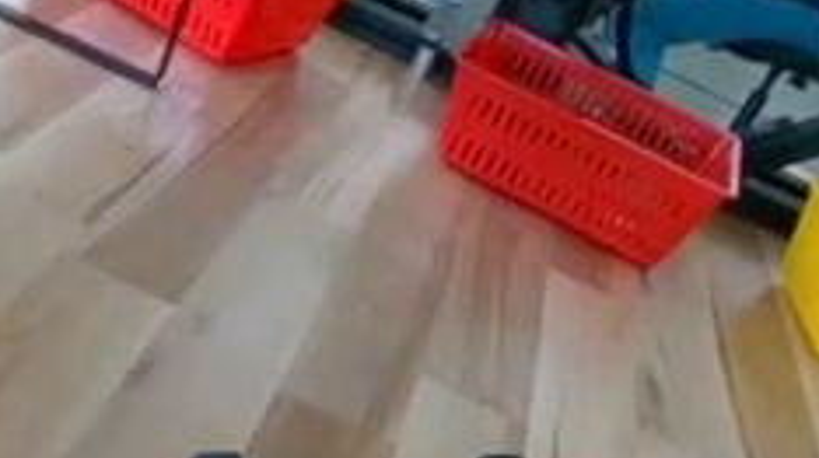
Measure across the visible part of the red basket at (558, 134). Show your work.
Physical size ≈ 13.9 cm
Opposite edges: (458, 85), (711, 212)
Size in pixels = √((711 − 458)² + (212 − 85)²) = 283 px
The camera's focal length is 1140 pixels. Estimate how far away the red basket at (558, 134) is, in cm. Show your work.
Distance from the camera = focal length × physical size ÷ size in pixels = 1140 × 13.9 ÷ 283 = 56.0 cm
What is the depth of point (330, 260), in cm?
46.3
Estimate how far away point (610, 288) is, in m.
0.544
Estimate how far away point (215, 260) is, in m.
0.430
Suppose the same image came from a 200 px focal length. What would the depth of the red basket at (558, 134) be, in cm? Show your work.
Distance from the camera = focal length × physical size ÷ size in pixels = 200 × 13.9 ÷ 283 = 9.8 cm
